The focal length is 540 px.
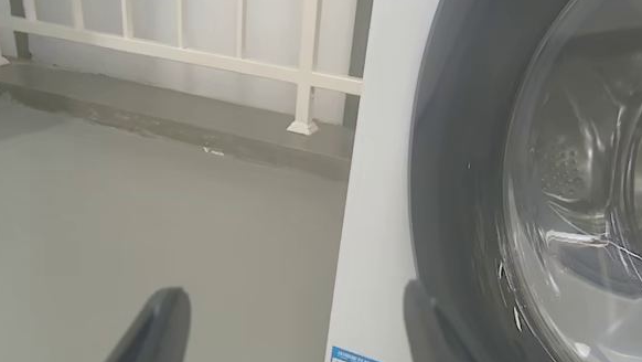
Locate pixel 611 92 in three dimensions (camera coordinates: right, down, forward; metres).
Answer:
(0.249, -0.076, 0.480)

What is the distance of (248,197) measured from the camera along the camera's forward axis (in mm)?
1255

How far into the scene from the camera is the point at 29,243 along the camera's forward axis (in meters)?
0.99

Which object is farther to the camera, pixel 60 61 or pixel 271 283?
pixel 60 61

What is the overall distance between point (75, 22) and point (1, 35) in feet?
1.03

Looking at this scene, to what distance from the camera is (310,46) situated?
131.5 centimetres

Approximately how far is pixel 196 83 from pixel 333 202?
598 millimetres

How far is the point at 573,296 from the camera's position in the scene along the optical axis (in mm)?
533

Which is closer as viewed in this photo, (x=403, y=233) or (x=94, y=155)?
(x=403, y=233)

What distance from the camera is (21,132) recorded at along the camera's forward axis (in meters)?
1.45

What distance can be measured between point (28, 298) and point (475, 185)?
724mm

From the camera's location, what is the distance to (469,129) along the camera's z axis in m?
0.48

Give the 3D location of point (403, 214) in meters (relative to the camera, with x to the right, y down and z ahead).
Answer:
(0.079, 0.034, 0.545)

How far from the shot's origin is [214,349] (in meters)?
0.80

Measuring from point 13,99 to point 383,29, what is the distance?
4.951ft

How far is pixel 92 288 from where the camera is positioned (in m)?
0.89

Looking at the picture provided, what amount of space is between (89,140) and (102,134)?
6.1 cm

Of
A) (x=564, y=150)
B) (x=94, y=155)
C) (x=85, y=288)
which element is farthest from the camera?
(x=94, y=155)

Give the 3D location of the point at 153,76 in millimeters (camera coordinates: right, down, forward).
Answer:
(-497, -306, 1615)

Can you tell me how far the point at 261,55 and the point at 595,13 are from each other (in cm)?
106.4

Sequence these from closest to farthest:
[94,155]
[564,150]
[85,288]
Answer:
[564,150], [85,288], [94,155]

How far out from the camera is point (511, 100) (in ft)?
1.57

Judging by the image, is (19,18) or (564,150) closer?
(564,150)
